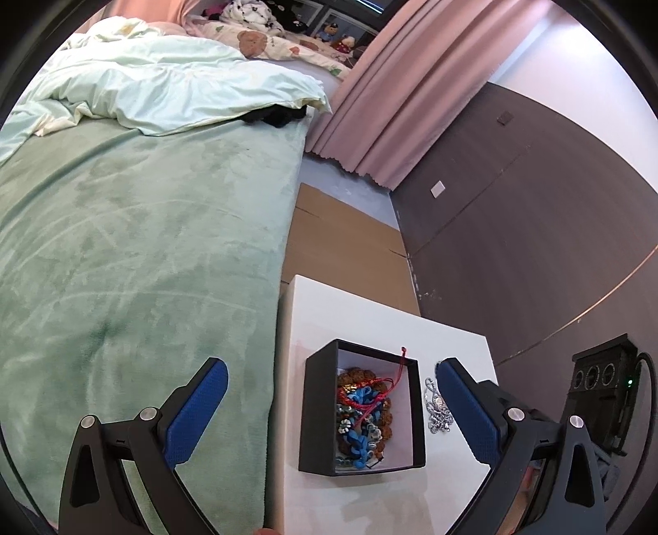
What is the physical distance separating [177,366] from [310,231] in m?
0.976

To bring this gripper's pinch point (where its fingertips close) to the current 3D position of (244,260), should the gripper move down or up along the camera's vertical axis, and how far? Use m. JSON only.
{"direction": "up", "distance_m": 0.065}

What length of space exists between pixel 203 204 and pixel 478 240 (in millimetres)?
1072

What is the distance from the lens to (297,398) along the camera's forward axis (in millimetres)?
229

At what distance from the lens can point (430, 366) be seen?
35.3 centimetres

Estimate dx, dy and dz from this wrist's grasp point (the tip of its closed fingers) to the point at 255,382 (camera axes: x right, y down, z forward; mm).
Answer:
(-71, 56, 89)

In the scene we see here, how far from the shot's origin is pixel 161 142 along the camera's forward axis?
1.041 ft

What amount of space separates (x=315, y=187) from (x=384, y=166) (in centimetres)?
56.8

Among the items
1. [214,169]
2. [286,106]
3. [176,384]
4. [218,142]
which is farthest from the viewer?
[286,106]

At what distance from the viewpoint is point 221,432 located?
175 millimetres

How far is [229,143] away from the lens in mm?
409

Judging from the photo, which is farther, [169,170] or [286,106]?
[286,106]

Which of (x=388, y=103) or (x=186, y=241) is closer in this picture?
(x=186, y=241)

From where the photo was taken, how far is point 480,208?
100.0 centimetres

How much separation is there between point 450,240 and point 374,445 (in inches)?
45.22

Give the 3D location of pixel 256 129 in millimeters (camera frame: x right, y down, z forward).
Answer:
(-177, -371, 497)

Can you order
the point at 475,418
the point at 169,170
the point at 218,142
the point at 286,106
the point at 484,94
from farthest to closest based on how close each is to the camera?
the point at 484,94
the point at 286,106
the point at 218,142
the point at 169,170
the point at 475,418

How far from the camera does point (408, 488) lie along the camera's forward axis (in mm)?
220

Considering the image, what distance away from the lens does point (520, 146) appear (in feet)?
2.651

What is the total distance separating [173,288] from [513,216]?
1138mm

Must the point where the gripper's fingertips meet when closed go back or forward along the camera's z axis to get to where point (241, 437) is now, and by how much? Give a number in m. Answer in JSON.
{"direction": "forward", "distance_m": 0.051}

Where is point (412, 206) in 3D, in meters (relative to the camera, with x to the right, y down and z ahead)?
(0.517, -0.507, 1.500)

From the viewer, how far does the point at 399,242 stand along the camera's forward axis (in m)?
1.465

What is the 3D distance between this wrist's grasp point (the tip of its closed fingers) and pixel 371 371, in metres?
0.157

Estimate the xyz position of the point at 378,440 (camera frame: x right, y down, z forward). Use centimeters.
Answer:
(4.6, 14.8, 21.0)

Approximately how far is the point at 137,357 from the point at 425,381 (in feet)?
1.158

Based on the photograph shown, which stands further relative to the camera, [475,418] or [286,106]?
[286,106]
